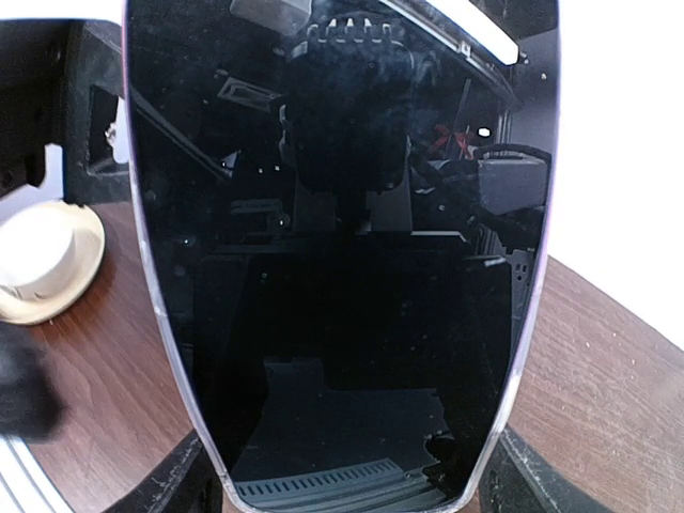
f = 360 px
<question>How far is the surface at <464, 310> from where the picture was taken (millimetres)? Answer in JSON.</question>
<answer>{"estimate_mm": 71}</answer>
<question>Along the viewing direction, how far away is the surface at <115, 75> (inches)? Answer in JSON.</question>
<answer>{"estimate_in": 3.2}</answer>
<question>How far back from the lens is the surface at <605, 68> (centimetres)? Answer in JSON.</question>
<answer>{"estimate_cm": 40.9}</answer>
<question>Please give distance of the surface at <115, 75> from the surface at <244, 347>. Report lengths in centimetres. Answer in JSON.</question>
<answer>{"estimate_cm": 8.5}</answer>
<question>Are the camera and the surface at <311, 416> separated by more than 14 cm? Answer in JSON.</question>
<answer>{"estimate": false}</answer>
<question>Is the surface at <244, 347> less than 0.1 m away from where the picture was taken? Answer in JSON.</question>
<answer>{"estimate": true}</answer>
